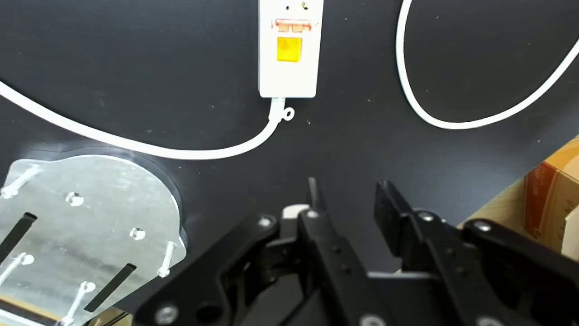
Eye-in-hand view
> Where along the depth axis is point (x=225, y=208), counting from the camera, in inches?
15.0 inches
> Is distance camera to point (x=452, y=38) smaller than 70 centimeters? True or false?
true
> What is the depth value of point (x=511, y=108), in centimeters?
36.6 centimeters
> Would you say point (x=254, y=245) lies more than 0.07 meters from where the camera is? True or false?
true
